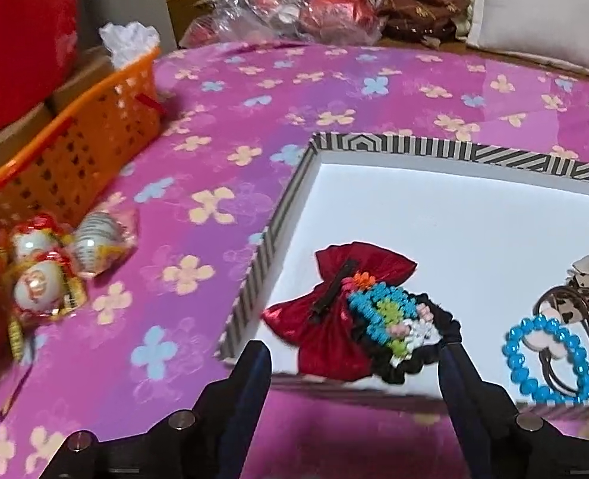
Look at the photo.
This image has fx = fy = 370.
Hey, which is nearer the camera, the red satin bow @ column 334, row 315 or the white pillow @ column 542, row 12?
red satin bow
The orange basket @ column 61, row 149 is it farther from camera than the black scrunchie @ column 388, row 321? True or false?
True.
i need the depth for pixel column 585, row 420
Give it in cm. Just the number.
14.6
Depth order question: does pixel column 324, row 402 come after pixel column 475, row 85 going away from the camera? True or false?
False.
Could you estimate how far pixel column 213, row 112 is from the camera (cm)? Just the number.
48.1
